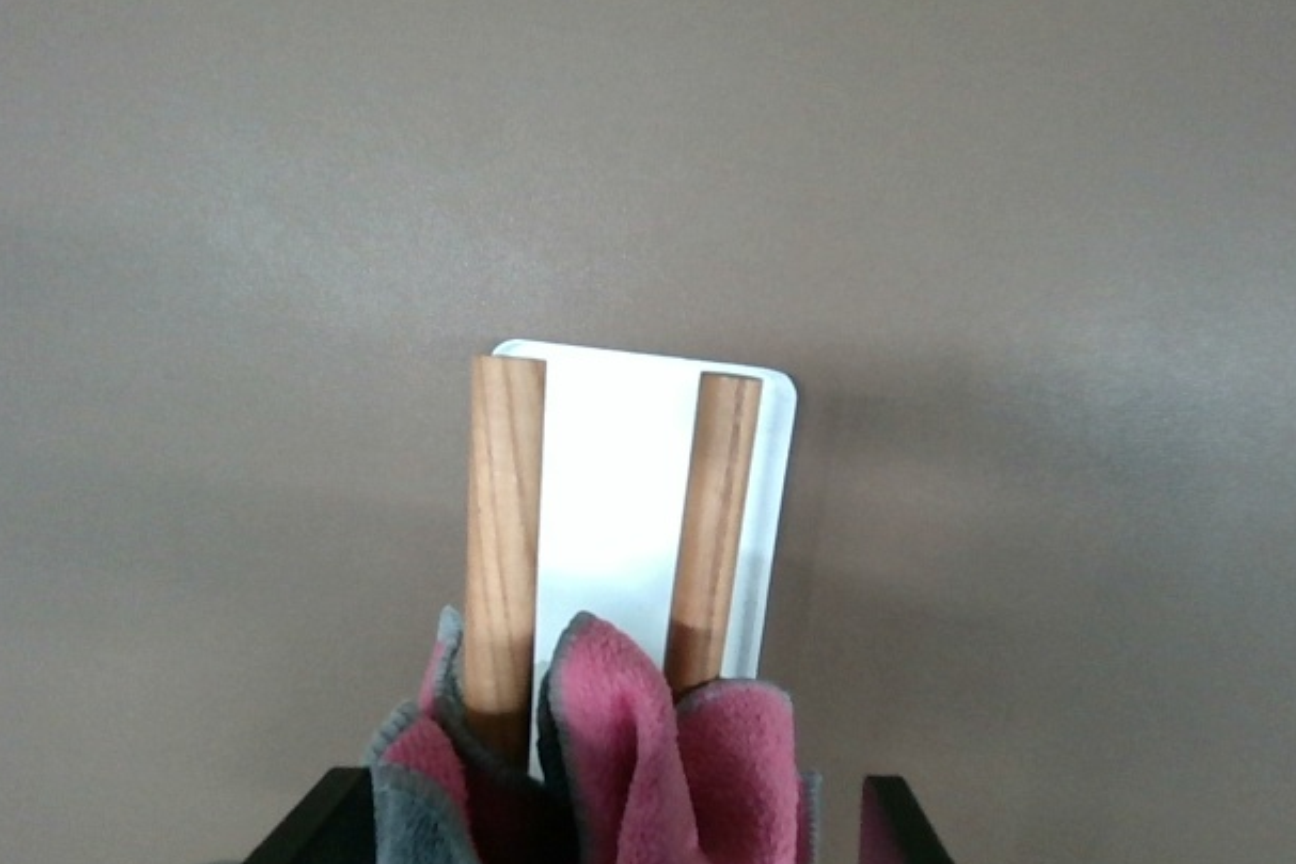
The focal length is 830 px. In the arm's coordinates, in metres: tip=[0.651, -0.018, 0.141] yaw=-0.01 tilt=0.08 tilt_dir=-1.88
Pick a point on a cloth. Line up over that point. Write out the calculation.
Cloth: pixel (620, 839)
Going straight down, the gripper lands at: (618, 820)
Offset right in the picture ~ 0.001 m
Offset up in the picture ~ 0.003 m
Picture right, in the arm's axes = (cos(yaw), sin(yaw)) = (cos(-0.01), sin(-0.01)) = (1.000, -0.010)
Picture up, in the arm's axes = (-sin(yaw), cos(yaw)) = (0.010, 1.000)
Move = offset right * picture right + offset up * picture up = 0.001 * (1.000, -0.010) + 0.003 * (0.010, 1.000) = (0.001, 0.003) m
Goal = tip + move = (0.651, -0.018) + (0.001, 0.003) = (0.652, -0.015) m
Length of the move = sqrt(0.001**2 + 0.003**2) = 0.003 m
Lined up before moving (within 0.02 m)? 0.003 < 0.02, so yes
